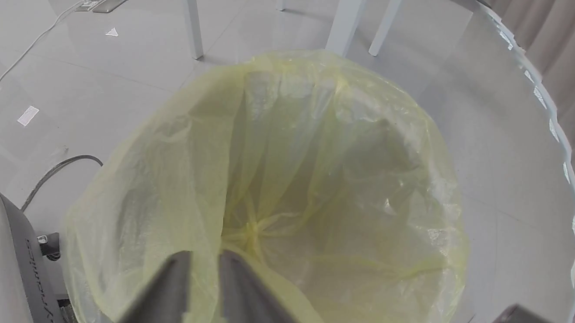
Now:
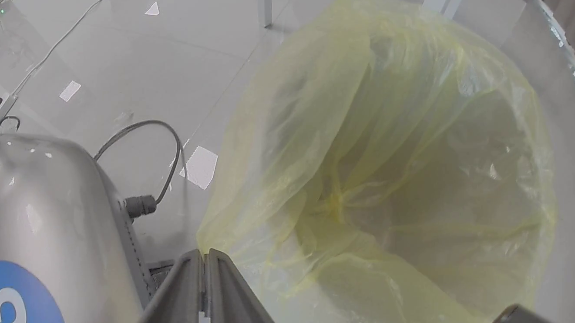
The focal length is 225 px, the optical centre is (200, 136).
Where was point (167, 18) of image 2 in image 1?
[110, 49]
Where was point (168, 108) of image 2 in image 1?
[100, 142]
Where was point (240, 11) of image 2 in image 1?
[177, 43]
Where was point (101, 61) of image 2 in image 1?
[44, 94]
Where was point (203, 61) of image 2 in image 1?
[136, 95]
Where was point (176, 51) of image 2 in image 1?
[112, 85]
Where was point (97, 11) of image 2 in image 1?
[45, 41]
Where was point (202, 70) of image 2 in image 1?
[134, 104]
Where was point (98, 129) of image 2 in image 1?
[36, 163]
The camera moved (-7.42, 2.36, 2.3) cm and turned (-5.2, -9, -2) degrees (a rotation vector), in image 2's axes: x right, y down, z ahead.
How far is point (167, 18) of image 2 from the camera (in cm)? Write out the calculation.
Same point in image 1: (110, 49)
Lens distortion: too large to triangulate
Depth by eye: about 64.2 cm
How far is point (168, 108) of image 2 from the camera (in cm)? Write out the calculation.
Same point in image 1: (100, 142)
Lens distortion: too large to triangulate
Depth by eye: about 46.8 cm
